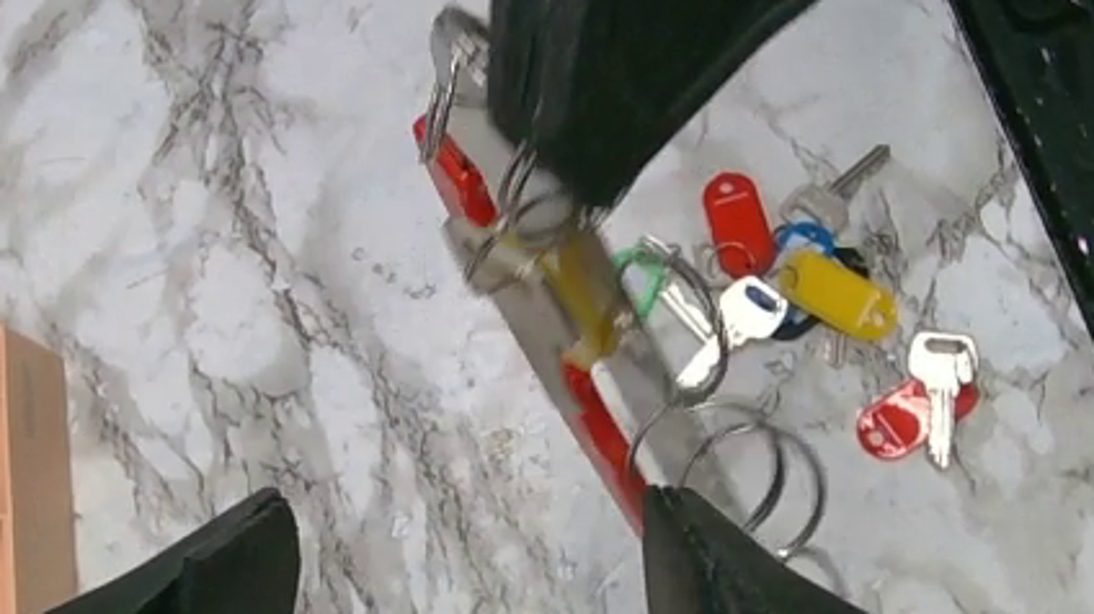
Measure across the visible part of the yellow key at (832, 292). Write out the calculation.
Actual size ≈ 4.8 cm
Edges: (786, 266), (893, 327)
Size in pixels = sqrt((893 - 786)^2 + (327 - 266)^2) = 123 px
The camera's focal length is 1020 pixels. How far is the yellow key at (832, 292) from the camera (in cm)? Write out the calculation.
Distance from the camera = focal length * actual size / size in pixels = 1020 * 4.8 / 123 = 39.8 cm
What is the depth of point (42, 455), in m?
0.415
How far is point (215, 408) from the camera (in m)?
0.431
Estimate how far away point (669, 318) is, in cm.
40.8
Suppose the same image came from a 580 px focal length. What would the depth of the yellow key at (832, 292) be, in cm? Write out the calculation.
Distance from the camera = focal length * actual size / size in pixels = 580 * 4.8 / 123 = 22.6 cm
